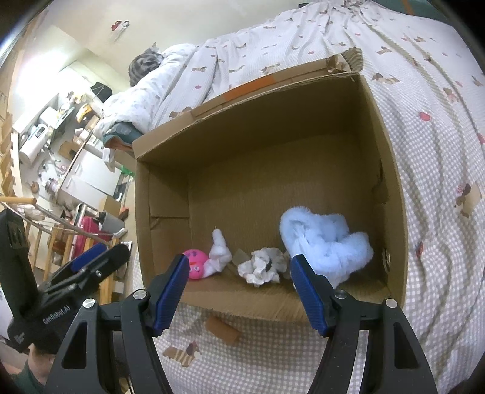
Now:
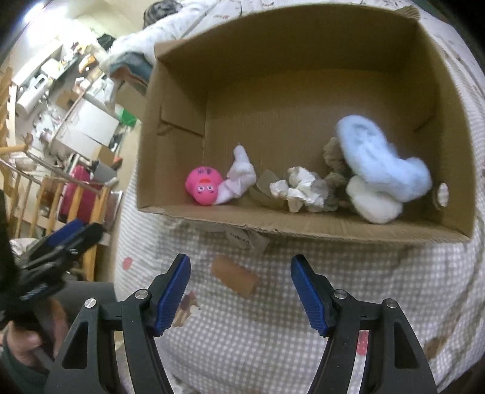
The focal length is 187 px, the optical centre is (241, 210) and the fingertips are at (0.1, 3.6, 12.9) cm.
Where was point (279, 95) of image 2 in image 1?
[244, 178]
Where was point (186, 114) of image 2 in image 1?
[171, 203]
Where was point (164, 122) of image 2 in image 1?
[154, 217]
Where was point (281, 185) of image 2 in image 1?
[247, 265]
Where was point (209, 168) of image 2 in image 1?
[195, 251]
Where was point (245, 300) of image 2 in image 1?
[232, 347]
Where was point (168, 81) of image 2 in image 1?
[150, 179]
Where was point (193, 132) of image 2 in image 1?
[179, 217]
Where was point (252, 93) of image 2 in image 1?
[222, 178]
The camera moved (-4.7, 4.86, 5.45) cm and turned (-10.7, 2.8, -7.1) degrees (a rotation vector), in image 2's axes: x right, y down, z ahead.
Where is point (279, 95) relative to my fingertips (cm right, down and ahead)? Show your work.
Same point in image 1: (244, 178)
Lens distortion: too large to triangulate
Estimated depth ≈ 19.3 cm
Right of the camera ≈ 4.7 cm
Down from the camera ≈ -14.0 cm
From the fingertips = (right, down, depth) − fingertips = (4.7, -14.0, 19.3) − (0.1, 3.6, 12.9) = (4.6, -17.6, 6.4) cm
Between the fingers? no
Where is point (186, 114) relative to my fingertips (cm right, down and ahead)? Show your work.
Same point in image 1: (171, 203)
Lens distortion: too large to triangulate
Estimated depth ≈ 21.1 cm
Right of the camera ≈ -7.0 cm
Down from the camera ≈ -12.3 cm
From the fingertips = (right, down, depth) − fingertips = (-7.0, -12.3, 21.1) − (0.1, 3.6, 12.9) = (-7.1, -15.9, 8.2) cm
Between the fingers? no
